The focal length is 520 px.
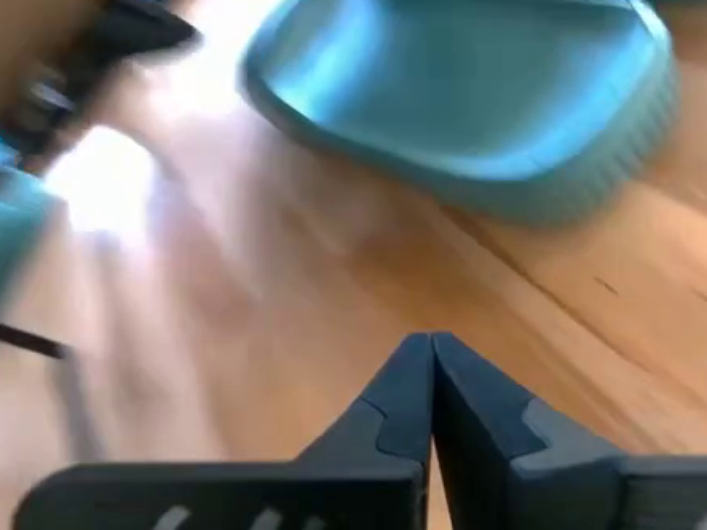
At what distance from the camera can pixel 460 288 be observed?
0.18m

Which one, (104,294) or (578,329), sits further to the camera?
(104,294)

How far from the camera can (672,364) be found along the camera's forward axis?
13.0 cm

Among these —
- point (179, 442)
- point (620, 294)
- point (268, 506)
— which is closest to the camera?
point (268, 506)

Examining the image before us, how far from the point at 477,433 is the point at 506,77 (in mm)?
172

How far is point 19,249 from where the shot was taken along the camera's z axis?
1.477ft

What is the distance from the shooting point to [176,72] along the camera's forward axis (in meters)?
0.44

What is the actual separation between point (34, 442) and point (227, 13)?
0.35 meters

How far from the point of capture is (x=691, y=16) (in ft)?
0.57

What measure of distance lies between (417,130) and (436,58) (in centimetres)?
4.0

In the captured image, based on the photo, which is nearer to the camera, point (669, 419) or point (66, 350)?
point (669, 419)

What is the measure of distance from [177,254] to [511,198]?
0.21 m

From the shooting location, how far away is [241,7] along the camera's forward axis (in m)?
0.42

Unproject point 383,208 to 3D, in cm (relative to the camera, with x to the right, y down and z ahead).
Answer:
(1.3, -2.4, 22.2)

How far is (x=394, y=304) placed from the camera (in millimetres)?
194

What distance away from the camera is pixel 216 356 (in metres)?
0.24

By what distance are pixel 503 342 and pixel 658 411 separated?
4.7 centimetres

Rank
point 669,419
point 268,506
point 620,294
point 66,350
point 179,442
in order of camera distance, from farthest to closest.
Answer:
point 66,350
point 179,442
point 620,294
point 669,419
point 268,506

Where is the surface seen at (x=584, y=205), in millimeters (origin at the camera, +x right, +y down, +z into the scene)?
(74, -19, 162)

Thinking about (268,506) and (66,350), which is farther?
(66,350)

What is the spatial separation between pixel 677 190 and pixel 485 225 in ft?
0.20

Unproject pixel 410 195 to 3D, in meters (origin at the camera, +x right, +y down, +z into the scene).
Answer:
(0.024, -0.029, 0.215)

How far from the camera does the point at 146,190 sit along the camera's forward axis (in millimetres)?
370
